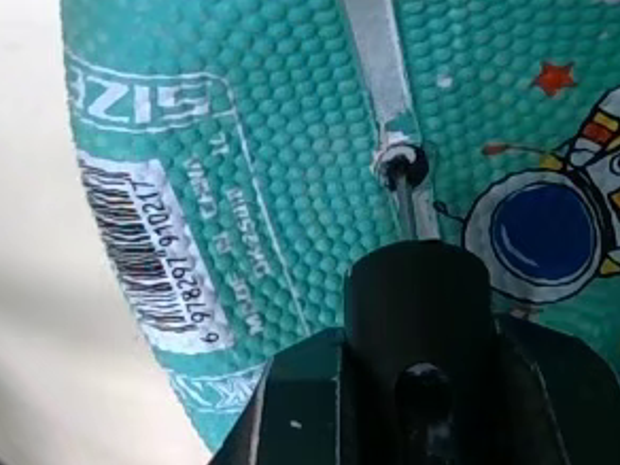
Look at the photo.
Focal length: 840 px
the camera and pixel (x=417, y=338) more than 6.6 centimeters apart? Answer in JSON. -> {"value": true}
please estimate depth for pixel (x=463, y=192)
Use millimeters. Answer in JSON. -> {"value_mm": 109}
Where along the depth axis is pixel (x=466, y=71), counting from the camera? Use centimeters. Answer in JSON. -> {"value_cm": 10.1}
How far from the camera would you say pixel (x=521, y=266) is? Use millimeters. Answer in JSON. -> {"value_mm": 113}
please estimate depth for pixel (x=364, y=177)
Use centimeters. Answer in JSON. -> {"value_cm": 10.6}
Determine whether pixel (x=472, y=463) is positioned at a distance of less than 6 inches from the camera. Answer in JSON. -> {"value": true}
